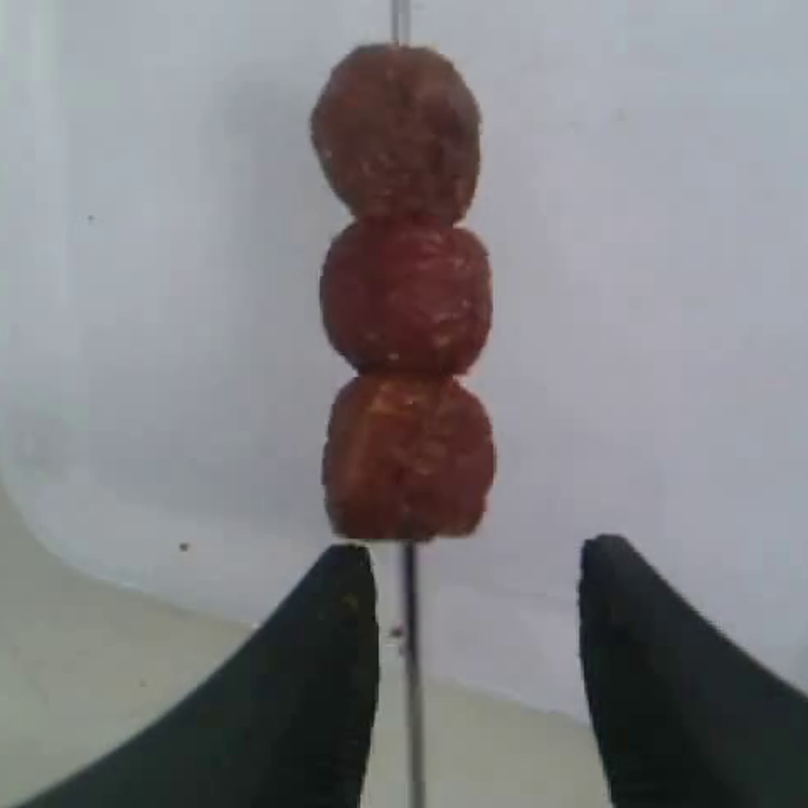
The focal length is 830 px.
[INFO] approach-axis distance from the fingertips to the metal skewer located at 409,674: 4.0cm.
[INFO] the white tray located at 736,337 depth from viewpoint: 13.4cm.
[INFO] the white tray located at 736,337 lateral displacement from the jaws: Right: 4.3cm.
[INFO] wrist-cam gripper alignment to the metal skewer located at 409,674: Left: 1.2cm, down: 4.6cm.
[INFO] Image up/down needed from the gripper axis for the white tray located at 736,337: Up.
